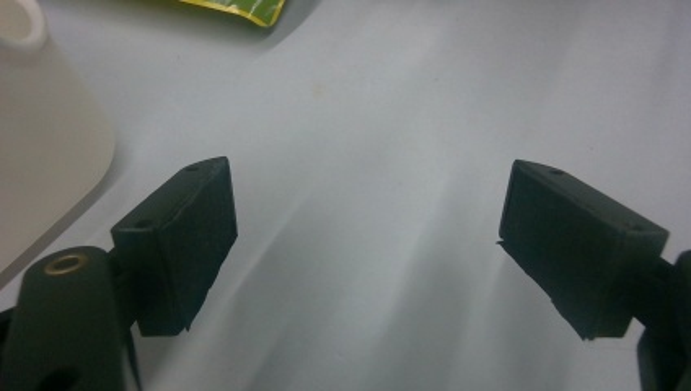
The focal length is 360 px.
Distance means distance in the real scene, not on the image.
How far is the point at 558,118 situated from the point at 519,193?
82 mm

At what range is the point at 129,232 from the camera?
66mm

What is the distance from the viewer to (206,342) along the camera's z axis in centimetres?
10.2

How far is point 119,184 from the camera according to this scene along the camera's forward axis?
0.408ft

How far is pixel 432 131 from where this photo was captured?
0.145 m

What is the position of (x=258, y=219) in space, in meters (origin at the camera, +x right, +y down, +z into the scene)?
(-0.030, 0.008, 0.122)

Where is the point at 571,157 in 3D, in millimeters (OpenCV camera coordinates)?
(92, -16, 143)

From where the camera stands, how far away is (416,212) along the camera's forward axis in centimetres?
12.7

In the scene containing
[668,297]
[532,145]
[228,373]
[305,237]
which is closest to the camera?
[668,297]

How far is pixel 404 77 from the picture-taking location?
0.158 meters

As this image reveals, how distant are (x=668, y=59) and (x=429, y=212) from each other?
15.9 centimetres

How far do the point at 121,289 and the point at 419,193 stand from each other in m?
0.097

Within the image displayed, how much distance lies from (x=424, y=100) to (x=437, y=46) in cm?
3.7

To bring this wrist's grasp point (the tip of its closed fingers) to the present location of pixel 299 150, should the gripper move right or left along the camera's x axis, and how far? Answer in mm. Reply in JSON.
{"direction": "left", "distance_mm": 23}

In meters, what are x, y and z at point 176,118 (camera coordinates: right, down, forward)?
(-0.067, -0.031, 0.140)

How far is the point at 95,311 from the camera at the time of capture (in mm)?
56

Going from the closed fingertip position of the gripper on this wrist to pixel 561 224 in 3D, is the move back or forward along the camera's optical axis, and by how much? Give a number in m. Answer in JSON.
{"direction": "back", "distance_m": 0.027}

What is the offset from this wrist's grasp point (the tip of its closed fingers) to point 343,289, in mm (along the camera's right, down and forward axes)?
(-6, 34, 4)

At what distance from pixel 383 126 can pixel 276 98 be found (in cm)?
4.6

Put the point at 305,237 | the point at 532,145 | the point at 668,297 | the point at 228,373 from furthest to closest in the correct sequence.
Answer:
the point at 532,145 → the point at 305,237 → the point at 228,373 → the point at 668,297

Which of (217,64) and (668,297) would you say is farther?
(217,64)

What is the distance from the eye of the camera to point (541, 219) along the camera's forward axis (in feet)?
0.283

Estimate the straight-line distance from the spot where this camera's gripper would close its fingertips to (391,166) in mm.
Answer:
31

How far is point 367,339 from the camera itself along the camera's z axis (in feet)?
0.345

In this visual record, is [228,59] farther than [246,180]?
Yes

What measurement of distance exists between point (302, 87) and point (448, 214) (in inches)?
3.18
